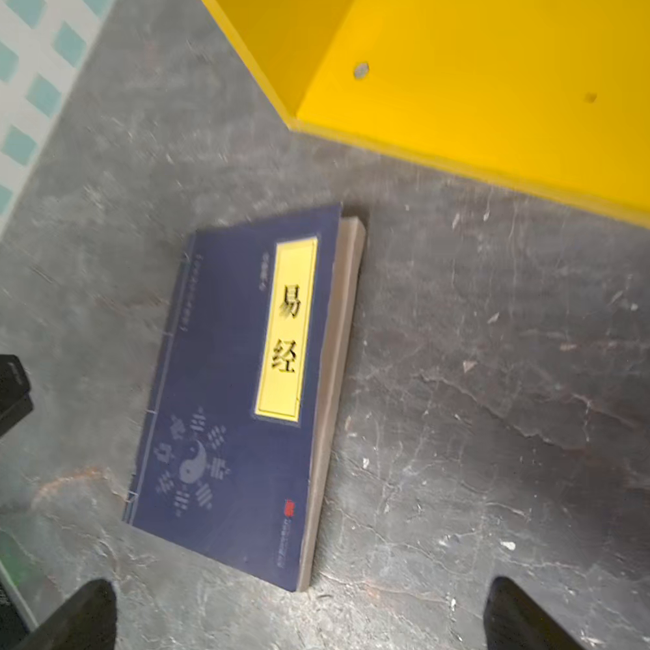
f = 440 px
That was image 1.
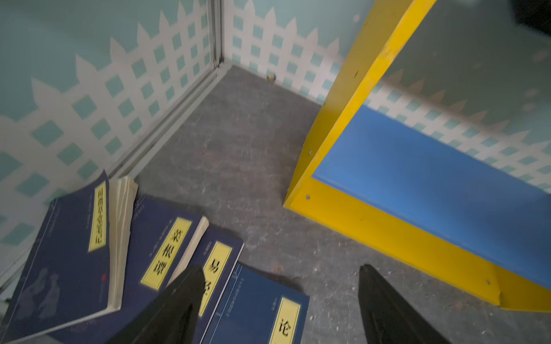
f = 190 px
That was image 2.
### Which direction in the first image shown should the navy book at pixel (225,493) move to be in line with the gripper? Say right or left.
right

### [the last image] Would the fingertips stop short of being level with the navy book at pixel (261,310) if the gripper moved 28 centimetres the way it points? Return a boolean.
False

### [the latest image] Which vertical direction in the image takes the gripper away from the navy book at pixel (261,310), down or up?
up

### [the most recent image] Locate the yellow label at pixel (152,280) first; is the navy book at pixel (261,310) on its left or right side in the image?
right

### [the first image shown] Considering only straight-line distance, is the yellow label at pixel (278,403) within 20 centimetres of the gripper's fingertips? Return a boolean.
True

